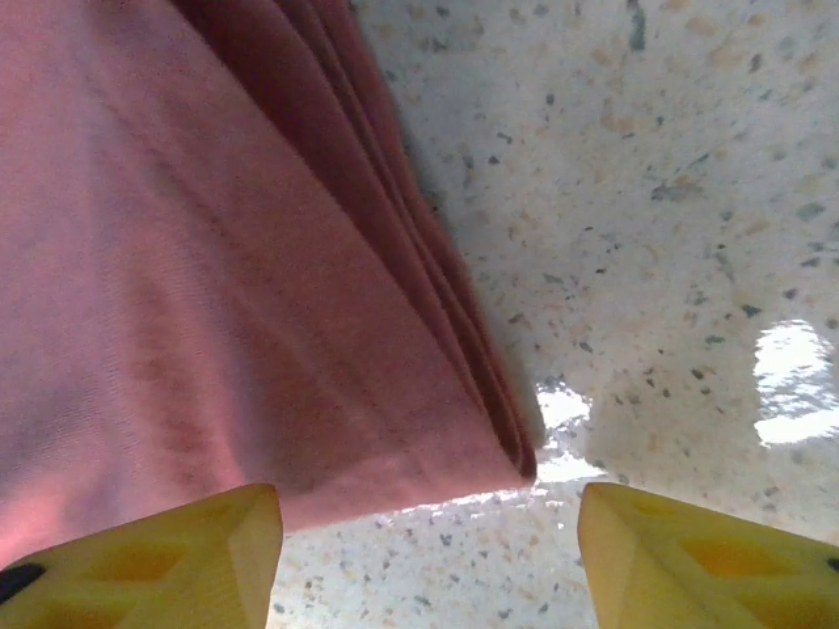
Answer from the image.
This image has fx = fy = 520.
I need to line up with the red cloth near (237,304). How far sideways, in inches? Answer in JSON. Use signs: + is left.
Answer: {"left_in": 1.4}
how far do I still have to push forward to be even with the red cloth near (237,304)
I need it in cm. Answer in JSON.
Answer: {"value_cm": 2.1}
